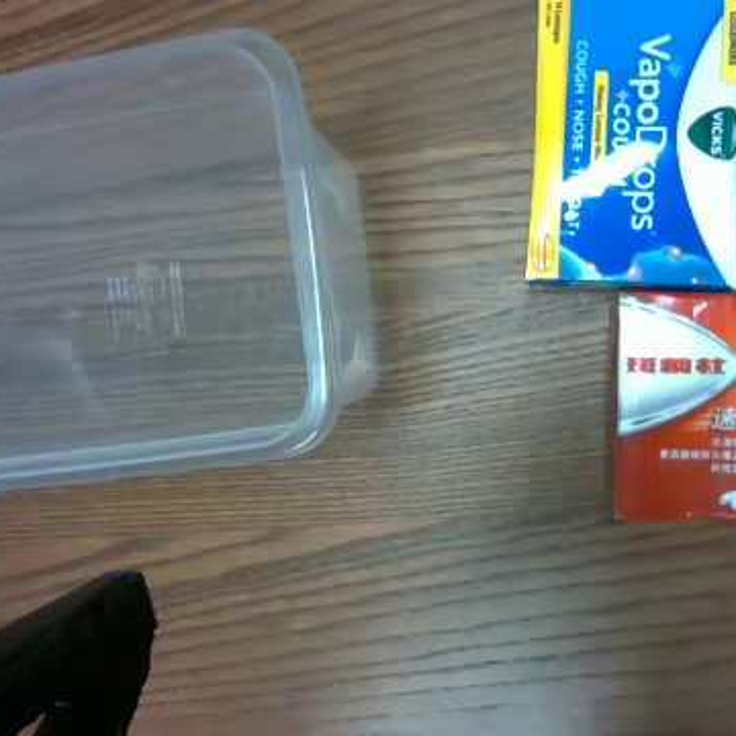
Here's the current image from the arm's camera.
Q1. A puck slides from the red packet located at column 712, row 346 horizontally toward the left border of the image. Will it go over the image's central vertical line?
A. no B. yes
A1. B. yes

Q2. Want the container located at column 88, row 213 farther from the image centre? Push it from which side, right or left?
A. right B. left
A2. A. right

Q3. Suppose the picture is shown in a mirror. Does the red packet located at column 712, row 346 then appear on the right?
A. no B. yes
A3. A. no

